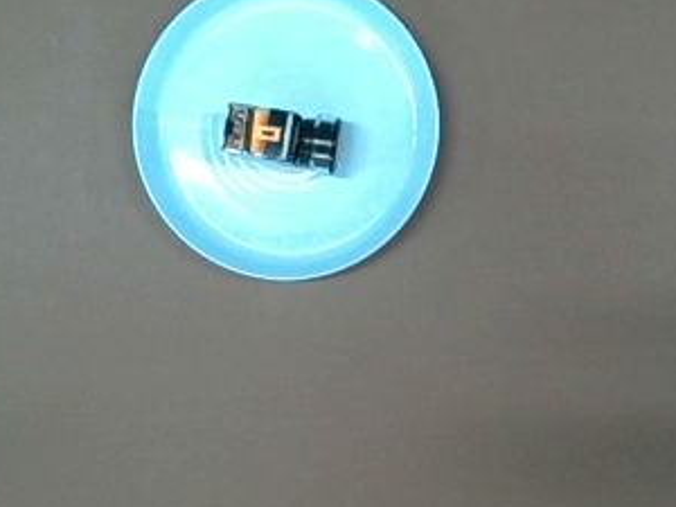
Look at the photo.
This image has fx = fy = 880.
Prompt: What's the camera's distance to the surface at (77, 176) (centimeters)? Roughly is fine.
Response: ~56 cm

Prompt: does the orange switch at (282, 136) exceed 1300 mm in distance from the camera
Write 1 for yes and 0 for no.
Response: 0

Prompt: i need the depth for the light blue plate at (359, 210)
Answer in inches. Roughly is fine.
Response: ~21 in

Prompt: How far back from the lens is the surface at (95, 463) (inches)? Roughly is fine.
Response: ~22 in

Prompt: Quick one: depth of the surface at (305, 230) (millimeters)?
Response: ~545 mm

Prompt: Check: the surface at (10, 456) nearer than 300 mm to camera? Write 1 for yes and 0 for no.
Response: 0

